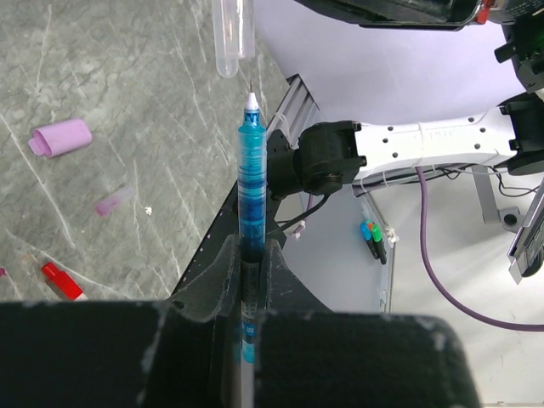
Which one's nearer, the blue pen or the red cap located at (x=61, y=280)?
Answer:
Weighing the blue pen against the red cap located at (x=61, y=280) for camera distance, the nearer is the blue pen.
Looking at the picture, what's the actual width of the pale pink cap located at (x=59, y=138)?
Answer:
The pale pink cap located at (x=59, y=138) has a width of 2.5cm.
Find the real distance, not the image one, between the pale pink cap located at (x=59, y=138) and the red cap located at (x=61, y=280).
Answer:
The straight-line distance between the pale pink cap located at (x=59, y=138) and the red cap located at (x=61, y=280) is 11.4cm.
